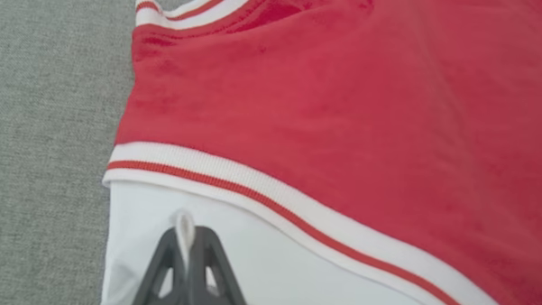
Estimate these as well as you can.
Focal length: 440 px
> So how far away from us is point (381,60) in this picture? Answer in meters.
0.208 meters.
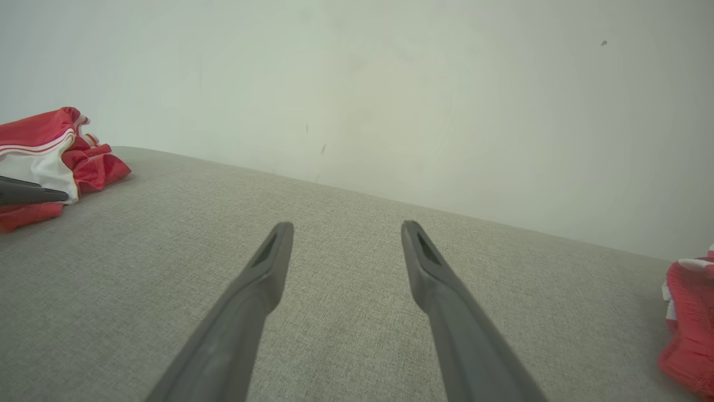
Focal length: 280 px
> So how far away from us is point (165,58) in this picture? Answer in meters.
0.554 meters.
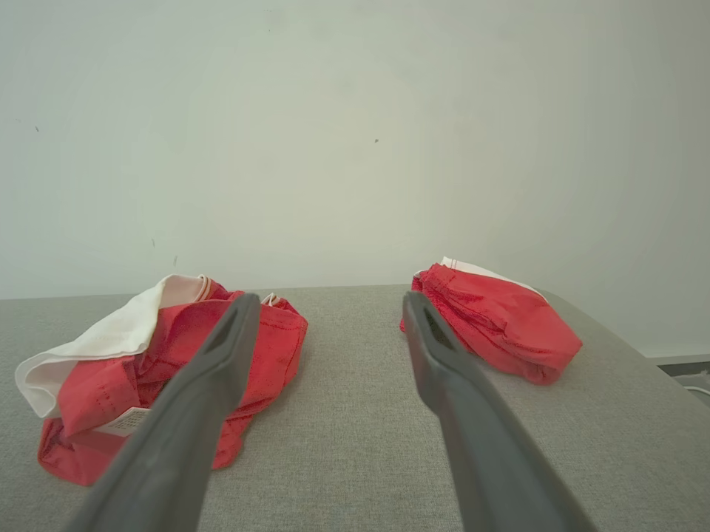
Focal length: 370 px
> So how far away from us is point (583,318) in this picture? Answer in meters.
0.449 meters.
